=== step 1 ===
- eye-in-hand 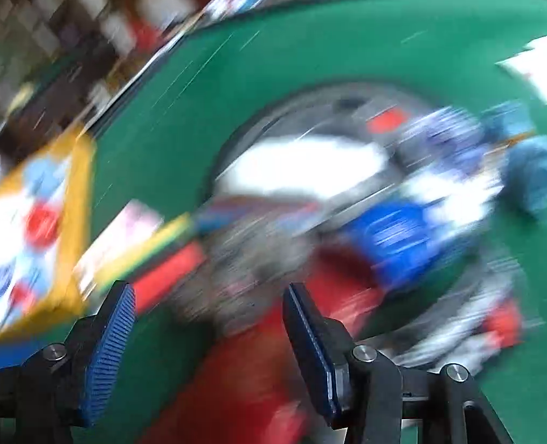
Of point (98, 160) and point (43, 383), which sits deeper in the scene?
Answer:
point (98, 160)
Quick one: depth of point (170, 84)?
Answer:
around 0.492 meters
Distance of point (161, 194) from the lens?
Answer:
around 0.311 meters
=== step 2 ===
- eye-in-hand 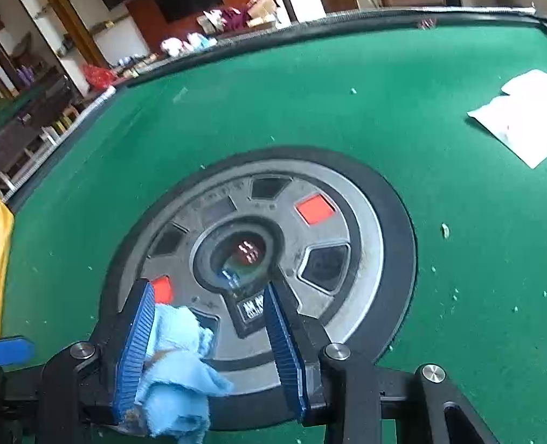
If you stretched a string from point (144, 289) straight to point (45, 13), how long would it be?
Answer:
around 3.296 meters
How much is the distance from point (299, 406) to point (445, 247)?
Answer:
around 0.145 meters
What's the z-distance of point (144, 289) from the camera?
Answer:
around 0.101 meters
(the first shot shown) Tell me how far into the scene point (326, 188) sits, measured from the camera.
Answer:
around 0.207 meters
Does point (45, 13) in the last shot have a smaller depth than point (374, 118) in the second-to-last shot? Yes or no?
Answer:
no
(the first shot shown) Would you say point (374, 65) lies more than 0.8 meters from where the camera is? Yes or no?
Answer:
no
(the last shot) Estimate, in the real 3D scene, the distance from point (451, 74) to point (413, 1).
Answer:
around 1.568 meters
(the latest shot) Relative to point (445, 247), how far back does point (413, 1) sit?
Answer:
around 1.182 meters
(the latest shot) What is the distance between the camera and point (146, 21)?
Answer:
around 2.124 meters
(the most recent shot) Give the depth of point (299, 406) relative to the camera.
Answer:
around 0.071 meters
